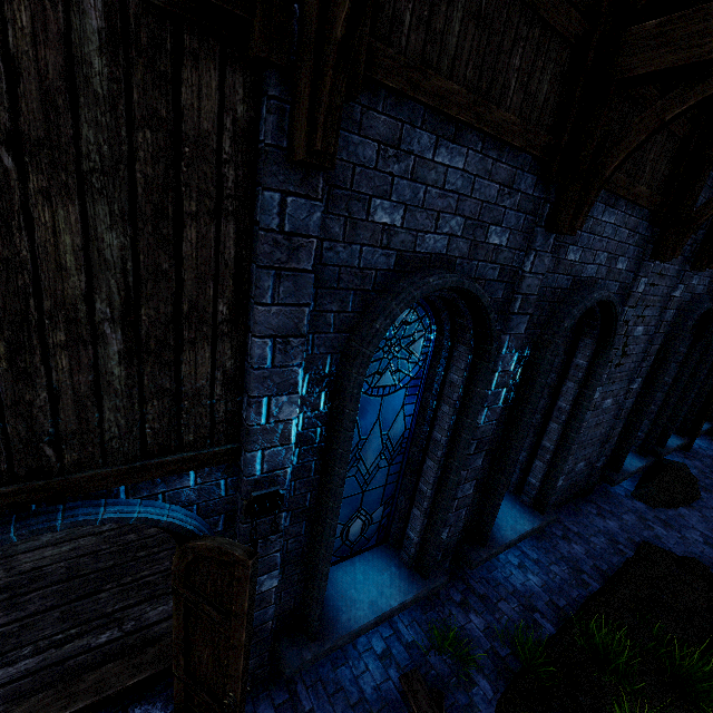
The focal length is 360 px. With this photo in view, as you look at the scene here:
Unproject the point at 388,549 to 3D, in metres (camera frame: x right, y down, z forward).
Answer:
(0.46, 2.83, 5.21)

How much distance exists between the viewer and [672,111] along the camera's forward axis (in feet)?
9.82

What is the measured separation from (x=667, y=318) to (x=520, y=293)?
16.9ft

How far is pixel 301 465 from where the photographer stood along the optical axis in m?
3.30

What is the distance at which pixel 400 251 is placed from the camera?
9.95 ft

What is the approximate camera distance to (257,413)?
2773 mm

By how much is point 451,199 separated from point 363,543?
4462 millimetres

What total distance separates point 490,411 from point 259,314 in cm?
341

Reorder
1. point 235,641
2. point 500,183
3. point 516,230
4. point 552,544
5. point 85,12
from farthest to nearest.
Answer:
point 552,544, point 516,230, point 500,183, point 235,641, point 85,12

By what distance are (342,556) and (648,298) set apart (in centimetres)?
670

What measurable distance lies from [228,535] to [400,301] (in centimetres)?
261

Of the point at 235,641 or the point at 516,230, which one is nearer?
the point at 235,641

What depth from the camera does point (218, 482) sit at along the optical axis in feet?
9.87

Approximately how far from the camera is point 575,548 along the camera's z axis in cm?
678

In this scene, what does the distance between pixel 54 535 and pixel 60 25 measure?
644 centimetres

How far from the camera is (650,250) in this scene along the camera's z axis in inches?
215

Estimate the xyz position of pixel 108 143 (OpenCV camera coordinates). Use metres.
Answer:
(-1.30, -1.12, 1.86)

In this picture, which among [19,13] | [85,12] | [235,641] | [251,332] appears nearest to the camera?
[19,13]

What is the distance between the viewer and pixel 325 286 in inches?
109

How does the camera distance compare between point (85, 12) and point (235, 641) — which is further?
point (235, 641)

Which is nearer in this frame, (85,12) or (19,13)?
(19,13)

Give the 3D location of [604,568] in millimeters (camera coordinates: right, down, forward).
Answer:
(4471, 3828, 6430)

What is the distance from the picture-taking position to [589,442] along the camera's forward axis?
737 cm
